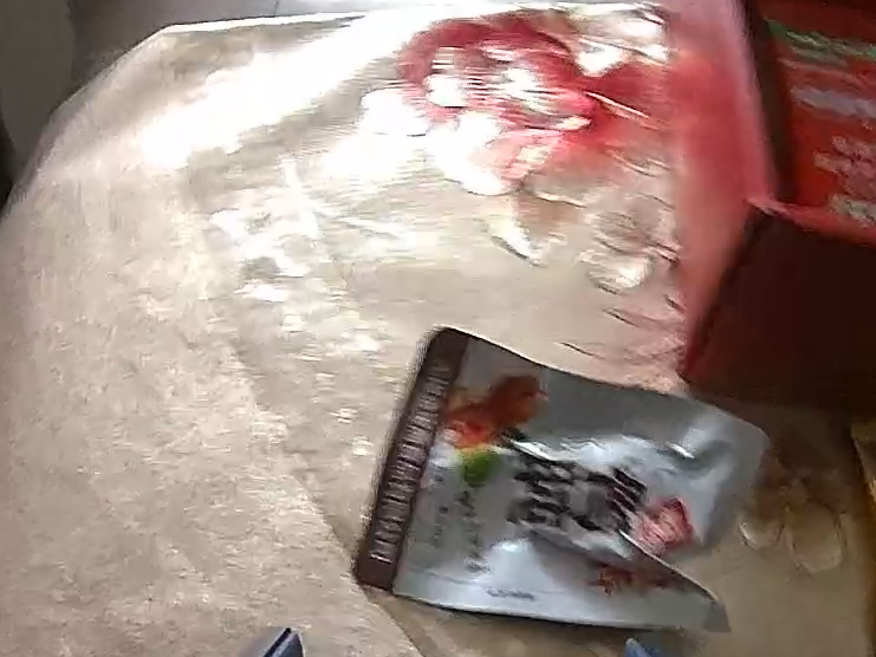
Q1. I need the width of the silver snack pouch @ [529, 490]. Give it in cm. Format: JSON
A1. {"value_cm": 7.7}

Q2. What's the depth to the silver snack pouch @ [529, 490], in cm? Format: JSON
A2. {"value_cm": 19.7}

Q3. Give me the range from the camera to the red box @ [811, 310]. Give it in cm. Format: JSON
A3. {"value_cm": 18.9}

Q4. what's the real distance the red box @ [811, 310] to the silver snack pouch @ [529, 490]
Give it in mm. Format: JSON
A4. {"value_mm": 77}

